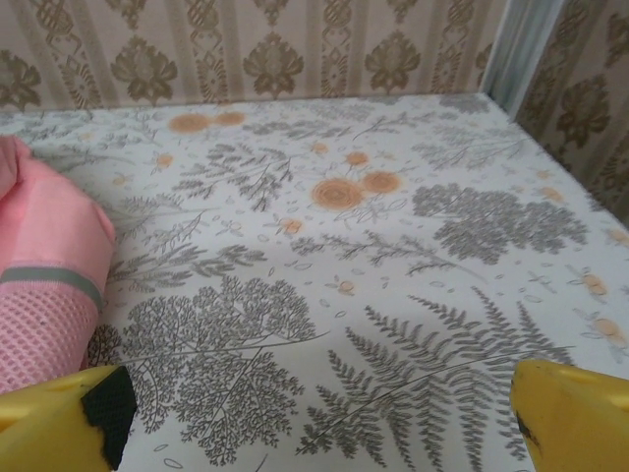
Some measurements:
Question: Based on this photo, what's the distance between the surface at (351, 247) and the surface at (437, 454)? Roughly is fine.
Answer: approximately 14 cm

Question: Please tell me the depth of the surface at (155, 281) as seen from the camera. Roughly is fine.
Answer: approximately 24 cm

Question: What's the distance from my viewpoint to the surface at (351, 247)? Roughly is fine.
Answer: approximately 27 cm

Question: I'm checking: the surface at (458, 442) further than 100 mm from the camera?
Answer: yep

